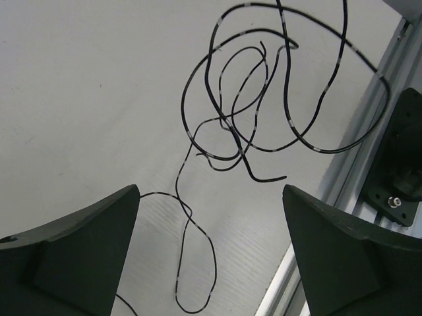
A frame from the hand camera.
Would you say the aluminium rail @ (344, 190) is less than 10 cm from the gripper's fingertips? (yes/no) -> No.
